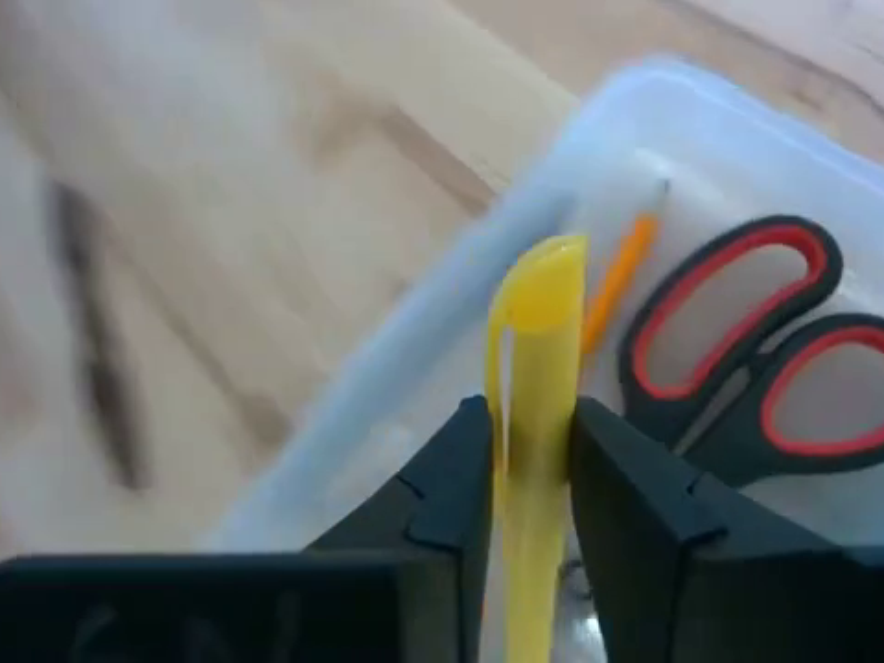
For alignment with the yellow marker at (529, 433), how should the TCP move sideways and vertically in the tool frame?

left 0.3 cm / up 0.4 cm

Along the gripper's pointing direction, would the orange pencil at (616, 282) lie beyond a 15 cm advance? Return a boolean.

false

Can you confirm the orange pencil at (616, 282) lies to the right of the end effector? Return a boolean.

true

